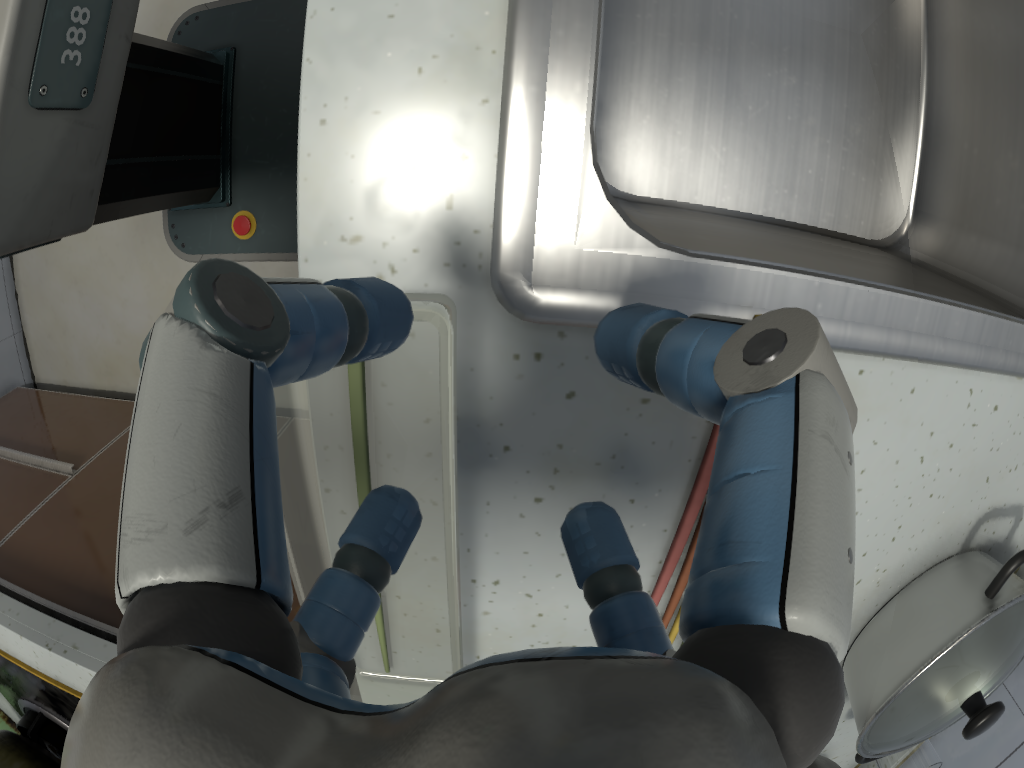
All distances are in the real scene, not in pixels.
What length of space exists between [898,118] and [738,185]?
0.19 m

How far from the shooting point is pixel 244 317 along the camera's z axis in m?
0.07

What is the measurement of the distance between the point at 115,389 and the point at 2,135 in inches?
53.50

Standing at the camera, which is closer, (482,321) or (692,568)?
(692,568)

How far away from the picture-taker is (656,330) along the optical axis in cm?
11.3

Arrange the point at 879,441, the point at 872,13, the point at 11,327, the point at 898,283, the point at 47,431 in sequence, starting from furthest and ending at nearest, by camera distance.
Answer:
the point at 11,327 > the point at 47,431 > the point at 872,13 > the point at 879,441 > the point at 898,283

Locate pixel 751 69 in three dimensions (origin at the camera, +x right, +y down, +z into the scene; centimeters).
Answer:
(19.5, -25.6, 33.6)

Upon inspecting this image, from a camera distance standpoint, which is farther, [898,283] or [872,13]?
[872,13]

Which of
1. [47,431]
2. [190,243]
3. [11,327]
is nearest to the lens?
[190,243]

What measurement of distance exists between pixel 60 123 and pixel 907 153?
60.8cm

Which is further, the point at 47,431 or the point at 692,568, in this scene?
the point at 47,431

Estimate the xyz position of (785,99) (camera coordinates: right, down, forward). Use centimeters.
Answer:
(22.8, -23.7, 34.4)

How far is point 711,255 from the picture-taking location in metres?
0.21

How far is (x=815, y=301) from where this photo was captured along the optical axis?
0.22 m

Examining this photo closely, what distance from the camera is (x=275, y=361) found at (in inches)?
3.34

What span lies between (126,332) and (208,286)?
53.91 inches

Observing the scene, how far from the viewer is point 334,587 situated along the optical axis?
0.14 metres

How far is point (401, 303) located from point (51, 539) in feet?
2.96

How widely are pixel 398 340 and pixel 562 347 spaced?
0.372 ft

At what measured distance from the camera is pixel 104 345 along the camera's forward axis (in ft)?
3.53

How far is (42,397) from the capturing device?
1005 millimetres

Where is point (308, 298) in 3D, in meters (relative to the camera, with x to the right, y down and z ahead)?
(-0.040, -0.017, 0.095)

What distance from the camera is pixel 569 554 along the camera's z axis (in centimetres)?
16.2
